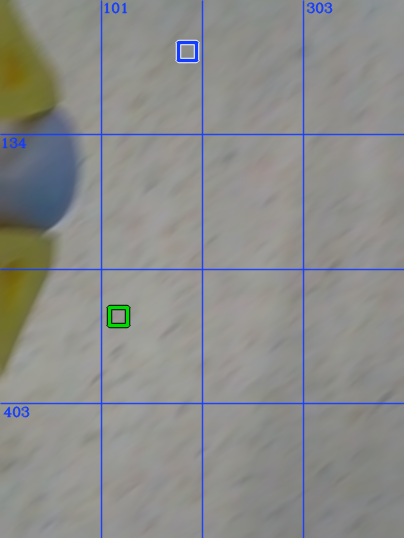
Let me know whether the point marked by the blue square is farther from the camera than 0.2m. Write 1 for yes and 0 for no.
1
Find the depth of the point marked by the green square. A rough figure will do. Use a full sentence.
Judging by eye, the point marked by the green square is 0.30m from the camera.
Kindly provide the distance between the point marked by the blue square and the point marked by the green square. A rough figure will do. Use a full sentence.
The vector from the point marked by the blue square to the point marked by the green square has a length of 0.13m.
